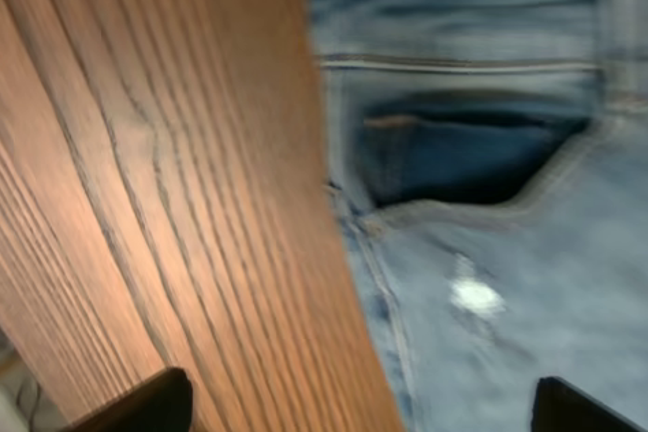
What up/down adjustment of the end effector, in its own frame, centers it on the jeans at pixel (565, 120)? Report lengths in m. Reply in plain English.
The up/down offset of the jeans at pixel (565, 120) from the tool axis, in gripper coordinates, is 0.037 metres up.
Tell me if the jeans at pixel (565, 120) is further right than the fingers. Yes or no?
yes
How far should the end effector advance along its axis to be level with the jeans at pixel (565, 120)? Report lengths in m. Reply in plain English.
Along the tool axis, the jeans at pixel (565, 120) sits beyond the tool tip by 0.100 metres.
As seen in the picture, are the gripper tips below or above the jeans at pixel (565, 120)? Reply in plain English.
In the picture, the gripper tips are below the jeans at pixel (565, 120).
